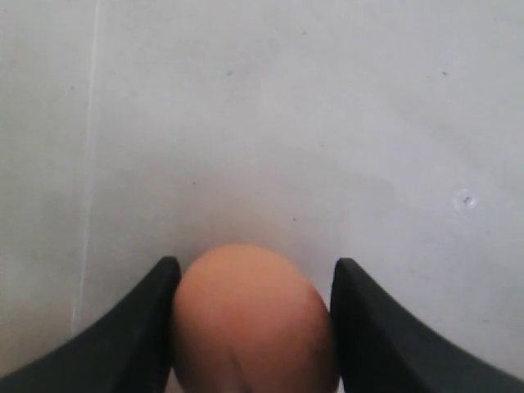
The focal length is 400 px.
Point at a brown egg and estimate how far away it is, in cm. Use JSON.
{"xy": [251, 325], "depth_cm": 8.6}
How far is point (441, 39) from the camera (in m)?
0.12
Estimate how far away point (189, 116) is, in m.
0.12
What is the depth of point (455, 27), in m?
0.12
